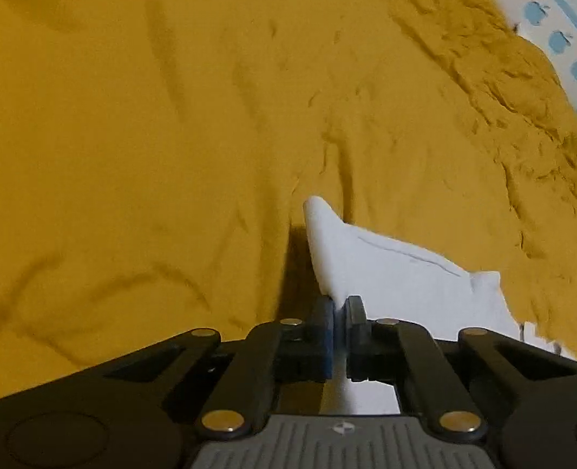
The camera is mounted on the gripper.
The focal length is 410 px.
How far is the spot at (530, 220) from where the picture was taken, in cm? Roughly 52.4 centimetres
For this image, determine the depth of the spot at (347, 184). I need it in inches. Roughly 12.0 inches
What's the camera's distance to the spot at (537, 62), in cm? Roughly 112.5 centimetres
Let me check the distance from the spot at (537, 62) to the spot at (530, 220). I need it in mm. Roughly 980 millimetres
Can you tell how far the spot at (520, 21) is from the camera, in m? Roughly 1.329 metres
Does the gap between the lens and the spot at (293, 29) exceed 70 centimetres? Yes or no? No
